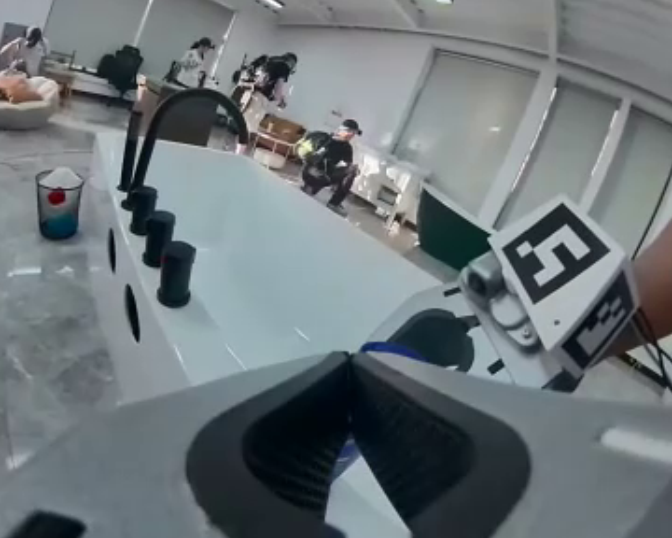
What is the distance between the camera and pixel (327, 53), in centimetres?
407.2

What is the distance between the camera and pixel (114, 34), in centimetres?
308.5

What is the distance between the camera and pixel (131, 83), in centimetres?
375.6

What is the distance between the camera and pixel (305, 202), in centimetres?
113.5

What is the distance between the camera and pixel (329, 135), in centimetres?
280.6

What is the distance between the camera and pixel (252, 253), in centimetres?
127.2

